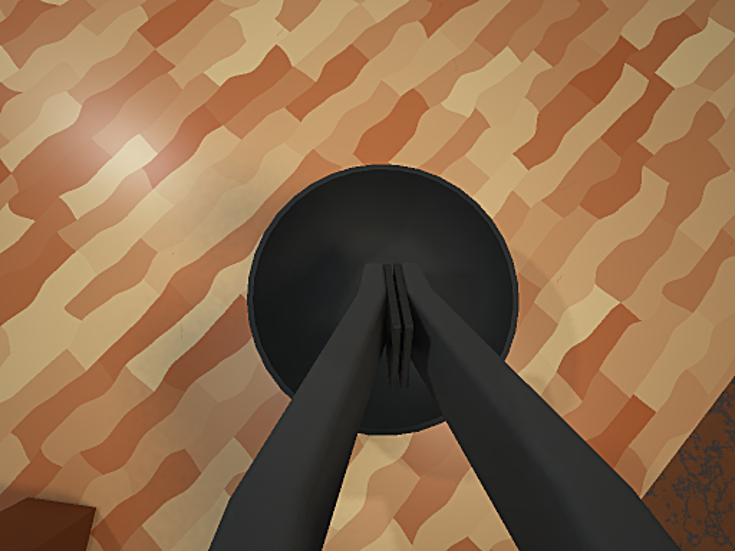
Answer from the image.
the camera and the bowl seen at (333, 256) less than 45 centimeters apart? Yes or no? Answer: yes
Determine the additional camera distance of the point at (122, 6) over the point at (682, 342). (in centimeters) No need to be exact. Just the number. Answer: 3
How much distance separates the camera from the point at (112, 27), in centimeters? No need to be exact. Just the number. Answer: 24
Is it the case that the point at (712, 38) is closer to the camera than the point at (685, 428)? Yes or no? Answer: no
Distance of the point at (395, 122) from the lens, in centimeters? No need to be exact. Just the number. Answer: 23
